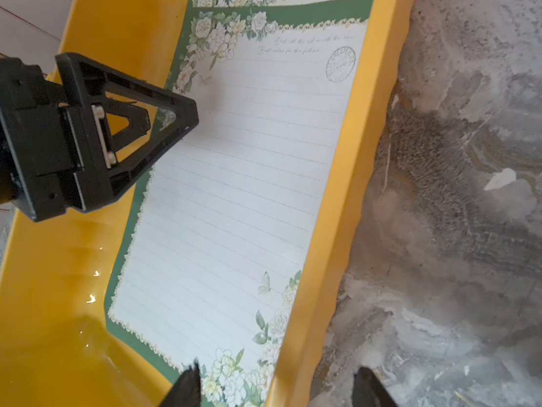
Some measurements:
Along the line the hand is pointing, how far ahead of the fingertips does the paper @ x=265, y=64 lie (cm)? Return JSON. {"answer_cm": 17.3}
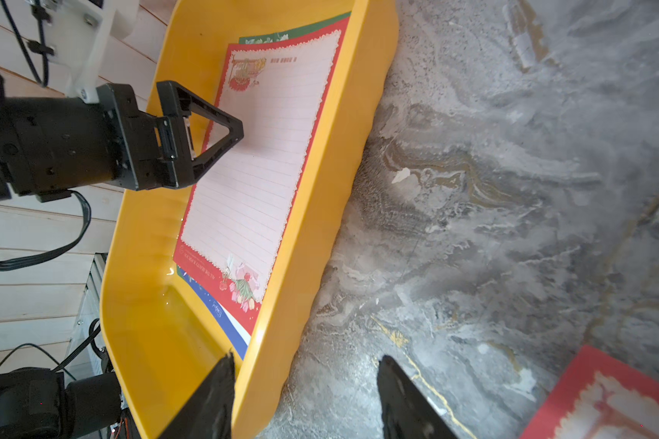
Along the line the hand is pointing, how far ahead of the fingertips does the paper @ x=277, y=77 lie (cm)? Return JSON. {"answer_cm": 21.2}
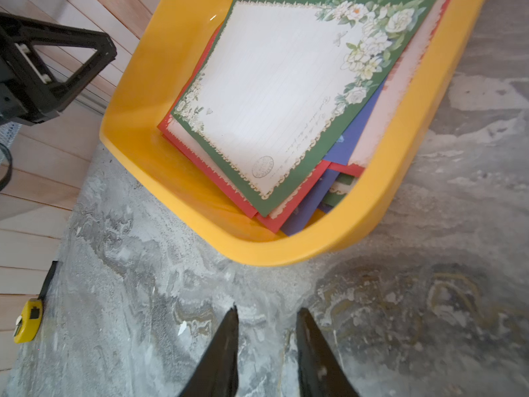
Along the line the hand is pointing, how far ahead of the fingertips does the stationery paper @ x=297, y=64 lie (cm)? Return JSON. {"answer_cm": 14.7}
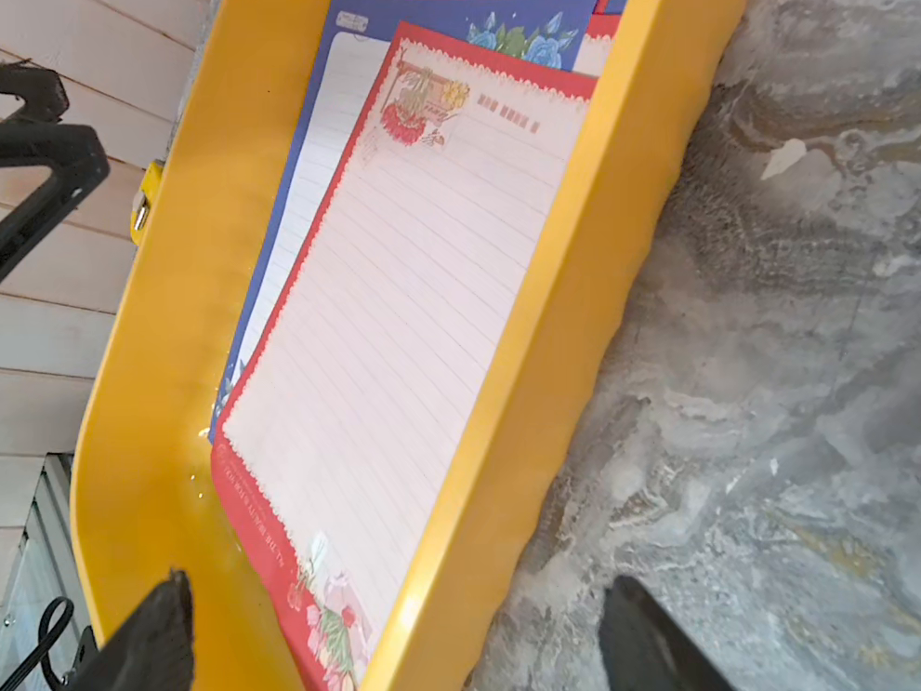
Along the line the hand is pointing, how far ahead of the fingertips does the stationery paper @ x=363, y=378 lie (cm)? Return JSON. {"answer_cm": 16.3}
